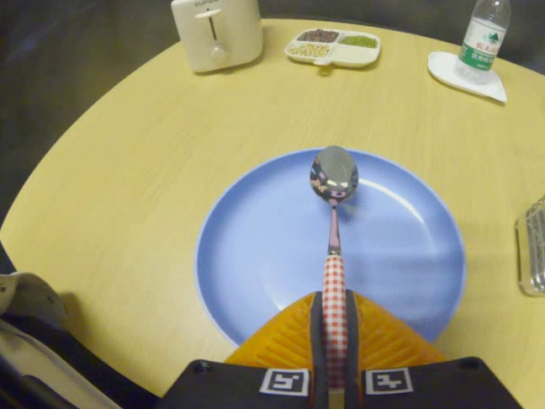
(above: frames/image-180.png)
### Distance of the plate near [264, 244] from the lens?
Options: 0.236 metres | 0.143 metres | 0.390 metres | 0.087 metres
0.236 metres

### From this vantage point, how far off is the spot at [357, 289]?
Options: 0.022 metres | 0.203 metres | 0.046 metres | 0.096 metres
0.203 metres

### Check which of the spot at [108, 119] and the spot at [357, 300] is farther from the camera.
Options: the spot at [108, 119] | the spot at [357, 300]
the spot at [108, 119]

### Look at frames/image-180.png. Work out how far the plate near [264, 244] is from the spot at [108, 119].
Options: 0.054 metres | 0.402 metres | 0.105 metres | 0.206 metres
0.402 metres

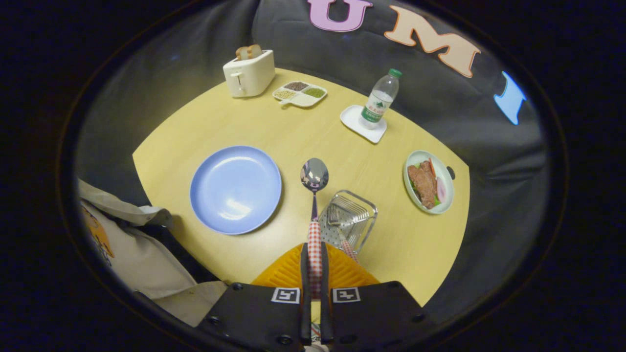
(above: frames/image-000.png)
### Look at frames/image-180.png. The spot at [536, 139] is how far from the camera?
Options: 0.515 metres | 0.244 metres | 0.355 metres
0.244 metres

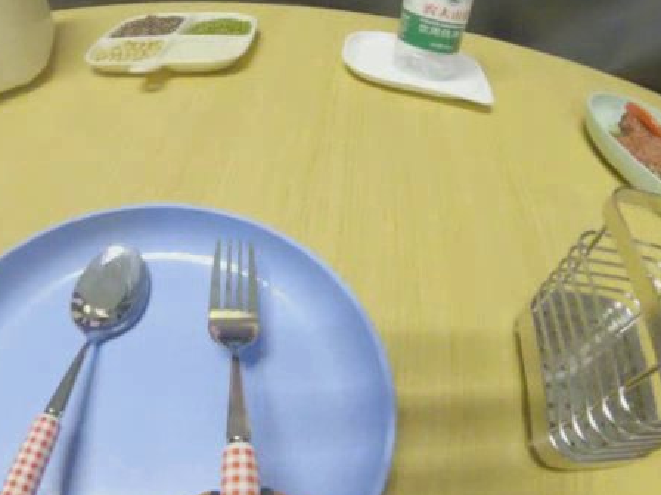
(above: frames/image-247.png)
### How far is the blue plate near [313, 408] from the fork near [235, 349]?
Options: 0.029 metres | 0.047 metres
0.047 metres

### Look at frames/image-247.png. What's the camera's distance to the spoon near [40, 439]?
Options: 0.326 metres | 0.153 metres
0.153 metres

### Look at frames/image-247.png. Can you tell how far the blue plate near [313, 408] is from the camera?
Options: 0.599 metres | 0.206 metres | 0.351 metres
0.206 metres

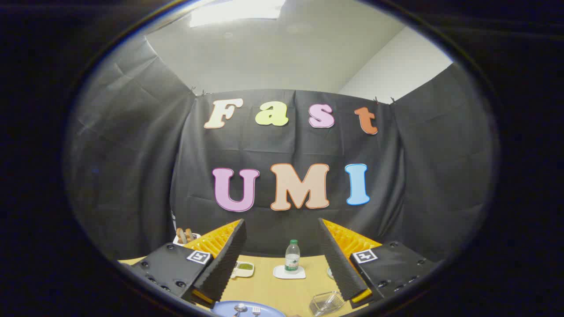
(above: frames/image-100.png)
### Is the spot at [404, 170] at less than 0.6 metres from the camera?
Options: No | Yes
No

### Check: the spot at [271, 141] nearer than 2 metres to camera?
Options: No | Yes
Yes

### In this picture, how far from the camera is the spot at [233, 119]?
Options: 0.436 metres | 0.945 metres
0.945 metres

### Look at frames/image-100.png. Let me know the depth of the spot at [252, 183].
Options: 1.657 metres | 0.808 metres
0.808 metres

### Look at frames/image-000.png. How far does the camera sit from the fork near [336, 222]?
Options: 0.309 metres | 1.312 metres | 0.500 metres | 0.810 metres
0.309 metres

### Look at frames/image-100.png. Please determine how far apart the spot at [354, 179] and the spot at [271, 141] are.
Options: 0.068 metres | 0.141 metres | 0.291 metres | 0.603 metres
0.603 metres

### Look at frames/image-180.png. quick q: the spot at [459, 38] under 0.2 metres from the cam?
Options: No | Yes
No

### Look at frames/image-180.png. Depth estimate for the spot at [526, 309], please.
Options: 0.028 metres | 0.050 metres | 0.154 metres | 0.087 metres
0.154 metres

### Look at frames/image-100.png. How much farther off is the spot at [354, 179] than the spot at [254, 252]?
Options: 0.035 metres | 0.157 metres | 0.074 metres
0.157 metres

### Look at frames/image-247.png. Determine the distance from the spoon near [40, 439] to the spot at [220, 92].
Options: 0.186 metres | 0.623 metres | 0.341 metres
0.341 metres

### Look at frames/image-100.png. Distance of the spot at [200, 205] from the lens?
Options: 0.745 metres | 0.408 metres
0.745 metres

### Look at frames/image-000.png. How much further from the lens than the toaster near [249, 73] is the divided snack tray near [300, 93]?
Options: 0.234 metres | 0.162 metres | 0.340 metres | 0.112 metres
0.112 metres

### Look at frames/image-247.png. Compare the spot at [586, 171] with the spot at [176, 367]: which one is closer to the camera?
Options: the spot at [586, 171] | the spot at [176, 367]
the spot at [176, 367]

